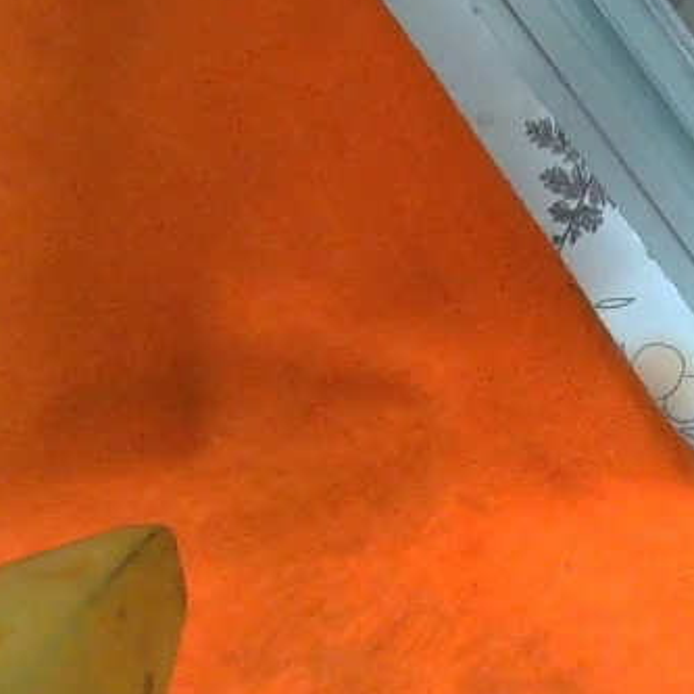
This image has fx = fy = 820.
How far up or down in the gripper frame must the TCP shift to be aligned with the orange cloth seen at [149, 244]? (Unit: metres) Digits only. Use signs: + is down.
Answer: -0.021
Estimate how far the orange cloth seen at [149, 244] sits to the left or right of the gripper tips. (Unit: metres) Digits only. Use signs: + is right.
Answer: -0.046
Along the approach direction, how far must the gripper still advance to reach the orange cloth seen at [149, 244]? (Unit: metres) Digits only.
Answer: 0.040
